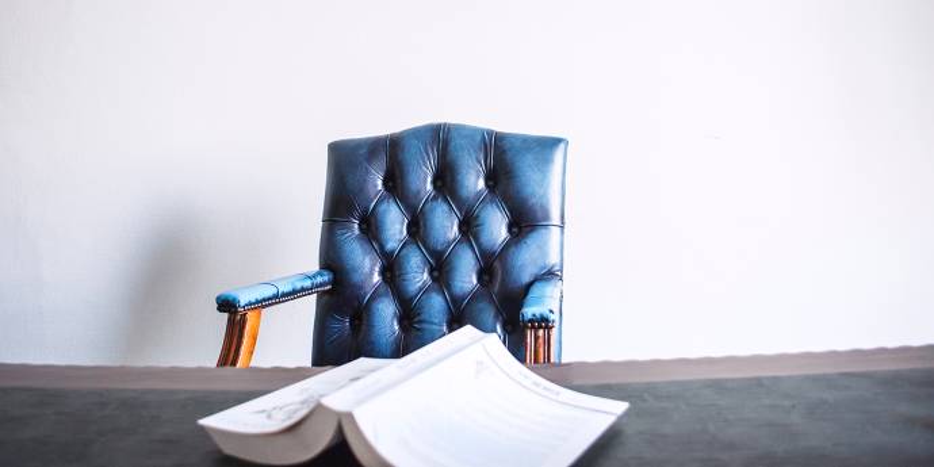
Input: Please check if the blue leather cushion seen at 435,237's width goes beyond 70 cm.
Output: no
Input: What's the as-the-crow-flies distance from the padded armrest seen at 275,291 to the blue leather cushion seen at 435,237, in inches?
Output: It's about 13.8 in.
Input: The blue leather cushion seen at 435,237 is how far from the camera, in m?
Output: Around 1.681 m.
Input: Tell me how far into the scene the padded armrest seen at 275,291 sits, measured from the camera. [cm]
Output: It's 148.7 cm away.
